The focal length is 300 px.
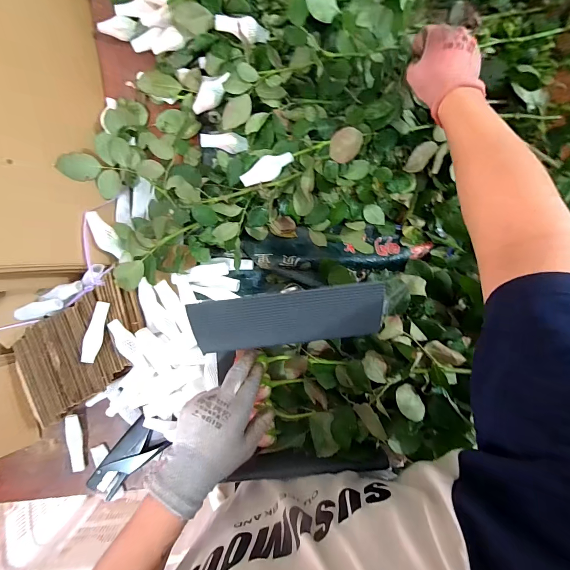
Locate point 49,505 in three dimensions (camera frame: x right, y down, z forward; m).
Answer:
(-0.899, 0.840, 1.160)

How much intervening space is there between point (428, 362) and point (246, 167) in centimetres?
38.6

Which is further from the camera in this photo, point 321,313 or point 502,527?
point 321,313

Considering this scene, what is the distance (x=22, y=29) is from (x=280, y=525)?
96.5cm

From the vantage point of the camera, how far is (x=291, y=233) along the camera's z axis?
20.03 inches

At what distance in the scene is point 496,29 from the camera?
541 mm

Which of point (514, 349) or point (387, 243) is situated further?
point (387, 243)

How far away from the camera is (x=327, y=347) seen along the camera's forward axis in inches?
16.56

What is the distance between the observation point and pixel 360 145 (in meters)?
0.451

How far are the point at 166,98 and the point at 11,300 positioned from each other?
1.421 ft

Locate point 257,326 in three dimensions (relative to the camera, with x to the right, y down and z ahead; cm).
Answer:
(-3.1, 4.7, 34.2)

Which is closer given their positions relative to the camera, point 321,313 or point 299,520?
point 299,520

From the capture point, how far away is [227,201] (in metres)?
0.477

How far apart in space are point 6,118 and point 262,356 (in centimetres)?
74.3

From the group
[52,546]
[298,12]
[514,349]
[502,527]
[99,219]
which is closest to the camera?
[502,527]

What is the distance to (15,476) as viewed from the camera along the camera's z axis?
520mm

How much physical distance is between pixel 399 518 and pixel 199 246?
0.410 m

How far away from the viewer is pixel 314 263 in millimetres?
487

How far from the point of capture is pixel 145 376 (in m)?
0.481

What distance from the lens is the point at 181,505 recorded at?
298 millimetres

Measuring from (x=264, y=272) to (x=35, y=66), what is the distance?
2.212ft

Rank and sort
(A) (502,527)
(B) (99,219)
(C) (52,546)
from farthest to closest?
(C) (52,546), (B) (99,219), (A) (502,527)

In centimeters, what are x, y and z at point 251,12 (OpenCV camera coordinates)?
(-5.4, -44.1, 49.3)
